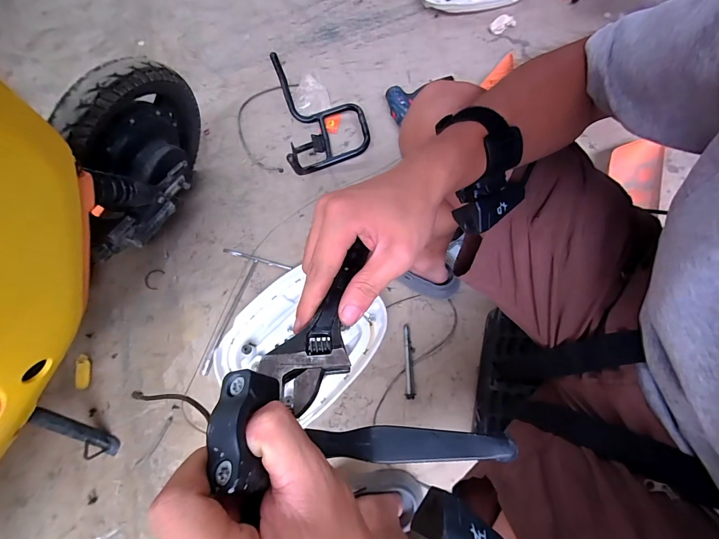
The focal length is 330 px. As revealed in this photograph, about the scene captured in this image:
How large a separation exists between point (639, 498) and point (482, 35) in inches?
47.23

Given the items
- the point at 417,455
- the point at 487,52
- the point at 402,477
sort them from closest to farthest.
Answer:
the point at 417,455 < the point at 402,477 < the point at 487,52

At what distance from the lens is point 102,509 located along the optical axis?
0.633 m

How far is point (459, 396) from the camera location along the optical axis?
661mm

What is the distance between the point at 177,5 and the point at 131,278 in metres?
0.937

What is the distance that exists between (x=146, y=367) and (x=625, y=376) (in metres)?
0.833

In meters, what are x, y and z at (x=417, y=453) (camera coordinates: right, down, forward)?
(0.031, 0.096, 0.173)

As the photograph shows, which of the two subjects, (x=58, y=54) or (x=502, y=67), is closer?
(x=502, y=67)

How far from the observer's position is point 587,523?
0.282m

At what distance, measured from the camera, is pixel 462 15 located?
106.0cm

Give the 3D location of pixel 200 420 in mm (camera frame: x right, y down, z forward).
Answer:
(-330, 312, 686)

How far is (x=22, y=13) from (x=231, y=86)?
2.874 ft

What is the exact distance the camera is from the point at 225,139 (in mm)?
916

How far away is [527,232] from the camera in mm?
367

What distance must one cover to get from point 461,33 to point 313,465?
1.273 m

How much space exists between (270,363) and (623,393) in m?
0.334

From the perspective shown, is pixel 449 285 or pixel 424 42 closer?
pixel 449 285

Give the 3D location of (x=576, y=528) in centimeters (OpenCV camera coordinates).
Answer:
(18.4, 22.0, 28.1)

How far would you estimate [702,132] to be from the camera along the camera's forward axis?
0.241 meters

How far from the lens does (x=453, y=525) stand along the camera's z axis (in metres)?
0.199

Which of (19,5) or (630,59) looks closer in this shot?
(630,59)

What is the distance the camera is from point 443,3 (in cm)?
107.5

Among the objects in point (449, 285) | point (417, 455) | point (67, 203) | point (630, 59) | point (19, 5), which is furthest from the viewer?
point (19, 5)
